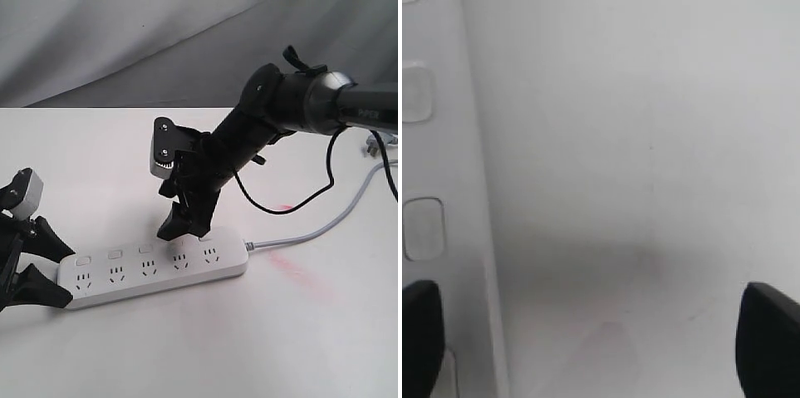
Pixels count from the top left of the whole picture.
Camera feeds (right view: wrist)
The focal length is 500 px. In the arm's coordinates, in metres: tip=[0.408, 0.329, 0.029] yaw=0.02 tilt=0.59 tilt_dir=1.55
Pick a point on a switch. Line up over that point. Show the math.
Switch: at (448, 388)
Where the gripper would land: (581, 334)
Offset right in the picture ≈ -0.036 m
Offset up in the picture ≈ -0.012 m
Picture right, in the arm's axes = (cos(yaw), sin(yaw)) = (cos(0.02), sin(0.02)) = (1.000, 0.020)
Picture up, in the arm's axes = (-sin(yaw), cos(yaw)) = (-0.020, 1.000)
Move = offset right · picture right + offset up · picture up = -0.036 · (1.000, 0.020) + (-0.012) · (-0.020, 1.000) = (-0.036, -0.013) m
Target = tip + move = (0.408, 0.329) + (-0.036, -0.013) = (0.372, 0.316) m
Length of the move = √((-0.036)² + (-0.013)²) = 0.038 m
Lined up to begin with (within 0.02 m)? 0.038 ≥ 0.02, so no
